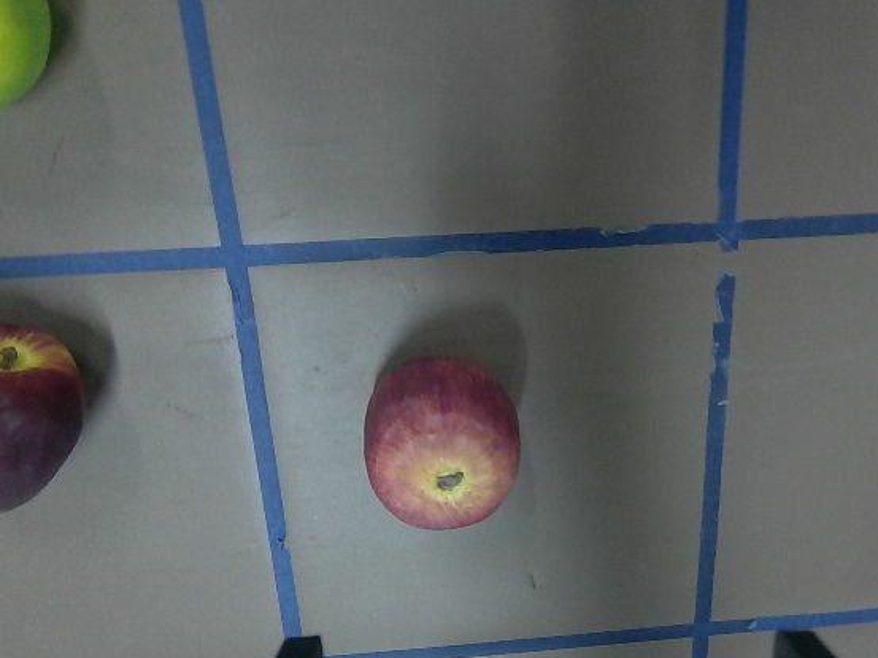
Prompt: Compared with the red speckled apple seen at x=442, y=444, which side is the lime green apple seen at x=11, y=27 on in the image, left or right?
(A) right (B) left
Response: B

Prompt: In comparison with the dark maroon apple seen at x=29, y=388, is the red speckled apple seen at x=442, y=444 positioned left or right in the photo?
(A) right (B) left
Response: A

Prompt: To land on the red speckled apple seen at x=442, y=444, should the lime green apple seen at x=11, y=27 move up or down on screen?
(A) up (B) down
Response: B

